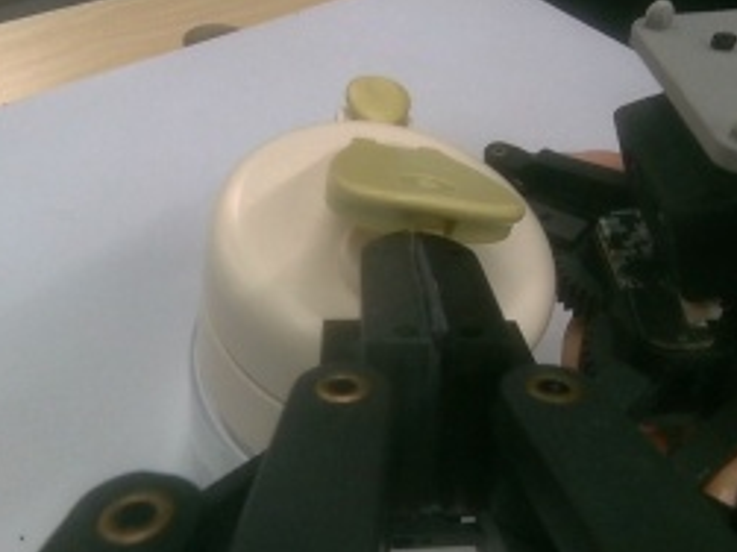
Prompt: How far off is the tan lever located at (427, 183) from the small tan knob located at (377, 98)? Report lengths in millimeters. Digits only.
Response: 71

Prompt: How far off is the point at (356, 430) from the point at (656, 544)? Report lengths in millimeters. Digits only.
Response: 28

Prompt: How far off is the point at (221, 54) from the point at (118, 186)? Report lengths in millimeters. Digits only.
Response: 125

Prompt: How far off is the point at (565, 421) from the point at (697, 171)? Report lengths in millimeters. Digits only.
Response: 76

